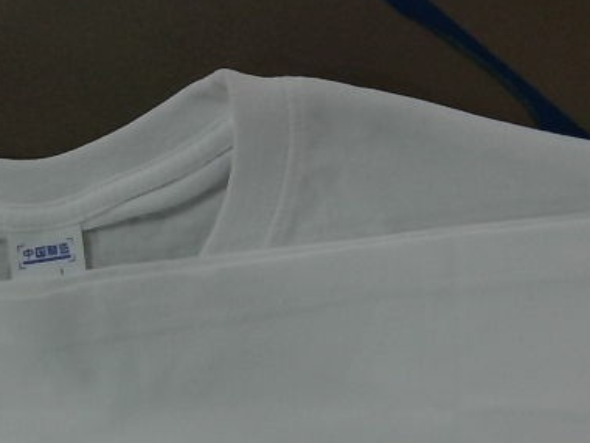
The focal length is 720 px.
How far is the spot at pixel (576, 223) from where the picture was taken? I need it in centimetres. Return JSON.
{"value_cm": 26.6}
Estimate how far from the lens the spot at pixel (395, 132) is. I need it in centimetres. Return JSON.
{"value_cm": 26.0}
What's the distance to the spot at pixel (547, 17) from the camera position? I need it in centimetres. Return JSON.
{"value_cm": 26.1}
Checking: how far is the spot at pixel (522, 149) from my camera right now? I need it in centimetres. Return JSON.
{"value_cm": 26.1}
